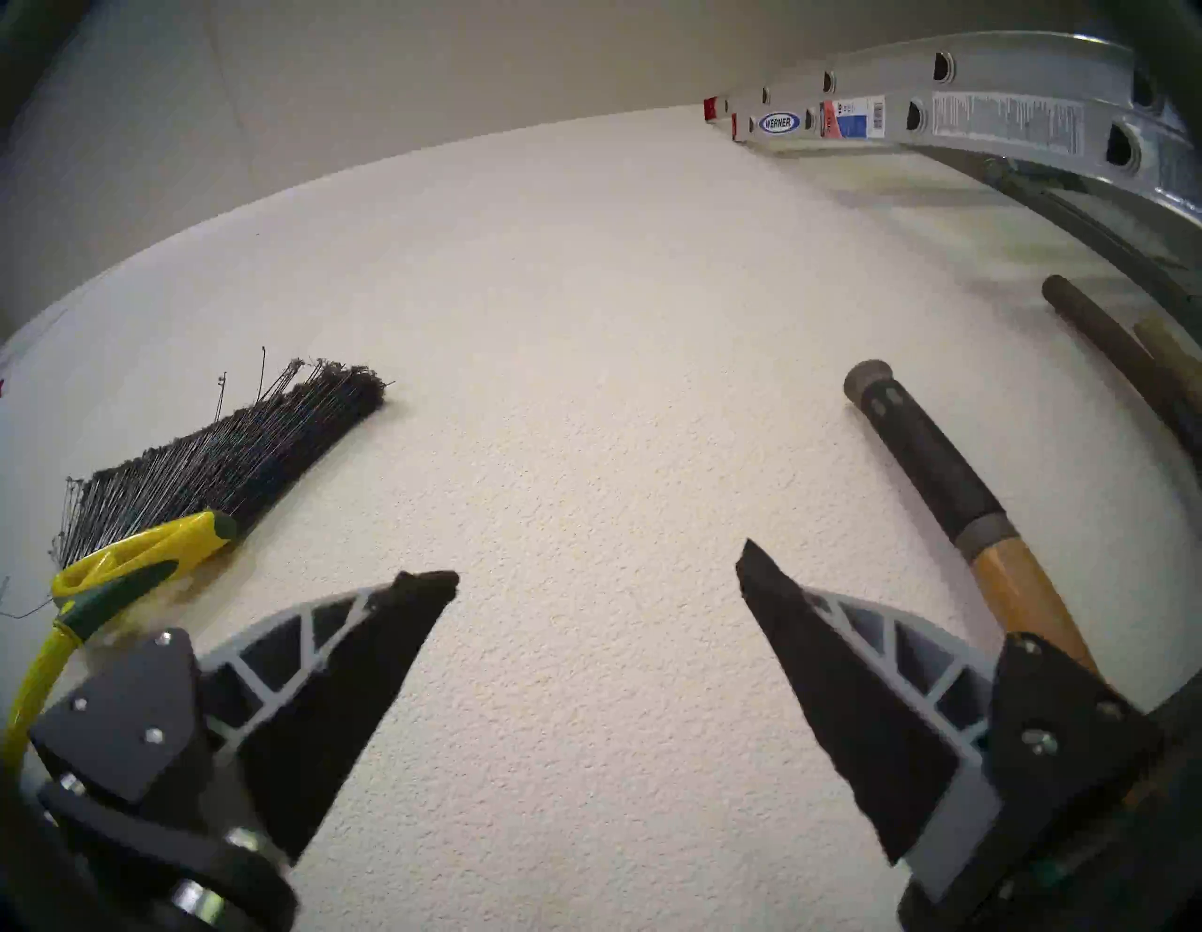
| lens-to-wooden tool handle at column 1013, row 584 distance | 19.5 centimetres. |
